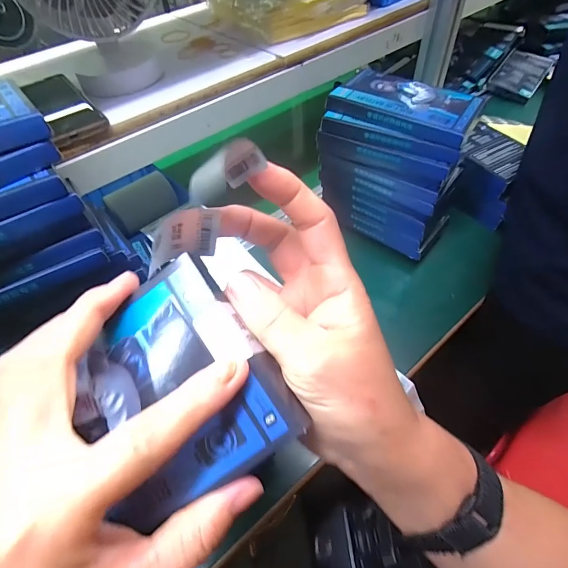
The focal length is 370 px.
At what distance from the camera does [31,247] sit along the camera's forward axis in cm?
28.2

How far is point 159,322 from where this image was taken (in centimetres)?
16.9

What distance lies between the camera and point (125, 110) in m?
0.402

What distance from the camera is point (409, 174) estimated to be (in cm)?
43.6

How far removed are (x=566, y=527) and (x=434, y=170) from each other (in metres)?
0.339

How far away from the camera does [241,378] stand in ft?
0.495

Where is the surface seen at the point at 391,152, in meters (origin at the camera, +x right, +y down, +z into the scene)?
(0.125, -0.154, 0.429)

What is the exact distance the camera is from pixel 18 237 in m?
0.270

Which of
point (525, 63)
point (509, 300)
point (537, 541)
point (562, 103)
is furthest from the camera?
point (525, 63)

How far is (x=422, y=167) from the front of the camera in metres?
0.421

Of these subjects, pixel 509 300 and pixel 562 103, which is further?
pixel 509 300

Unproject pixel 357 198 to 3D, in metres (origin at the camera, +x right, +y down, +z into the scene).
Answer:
(0.104, -0.121, 0.520)

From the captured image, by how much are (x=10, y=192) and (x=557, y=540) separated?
399mm

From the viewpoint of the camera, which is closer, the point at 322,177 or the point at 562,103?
the point at 562,103

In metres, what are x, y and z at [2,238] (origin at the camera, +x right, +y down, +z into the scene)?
(-0.202, -0.033, 0.262)

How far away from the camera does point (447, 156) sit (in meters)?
0.403

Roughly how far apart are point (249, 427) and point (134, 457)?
0.152 ft

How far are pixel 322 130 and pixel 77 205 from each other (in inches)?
11.77

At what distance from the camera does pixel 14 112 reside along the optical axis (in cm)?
25.1

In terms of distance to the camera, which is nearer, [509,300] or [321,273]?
[321,273]

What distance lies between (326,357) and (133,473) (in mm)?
84

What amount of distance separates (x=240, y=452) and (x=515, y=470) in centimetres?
62.6

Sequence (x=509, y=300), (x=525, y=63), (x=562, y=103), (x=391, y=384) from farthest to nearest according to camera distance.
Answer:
(x=525, y=63)
(x=509, y=300)
(x=562, y=103)
(x=391, y=384)
